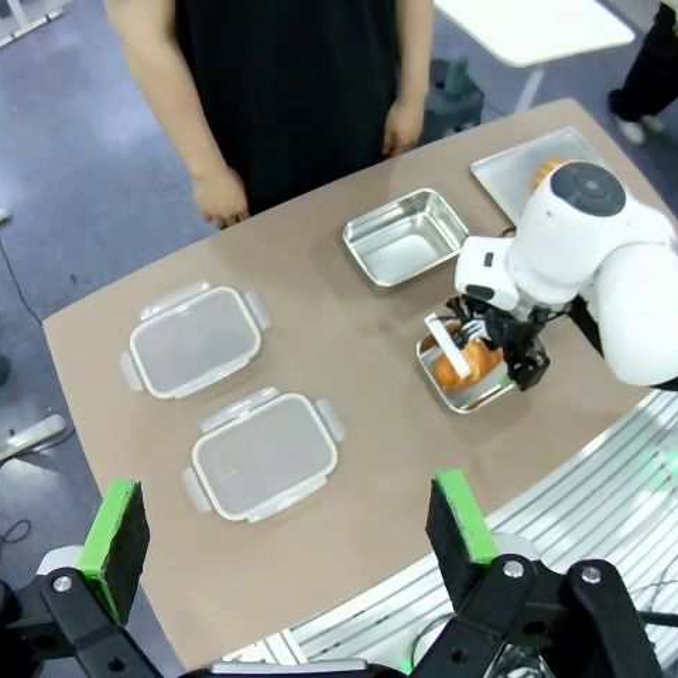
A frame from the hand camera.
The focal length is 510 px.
### I want to know how far the lid @ (192, 342) is from the container @ (408, 236). Answer in a sentence.
The lid @ (192, 342) and the container @ (408, 236) are 394 millimeters apart.

### Tell me how wide the lid @ (192, 342) is. Answer in a sentence.
In reality, the lid @ (192, 342) is 190 millimeters wide.

### For a 65 millimeters opening, is the container @ (408, 236) narrow enough?
No.

### Can you tell how far the tray @ (506, 173) is from the camera? Answer in a sentence.
The distance from the camera to the tray @ (506, 173) is 869 millimeters.

### For this image, determine the depth of the container @ (408, 236). Answer in a sentence.
Along the camera's viewing axis, the container @ (408, 236) is 828 millimeters out.

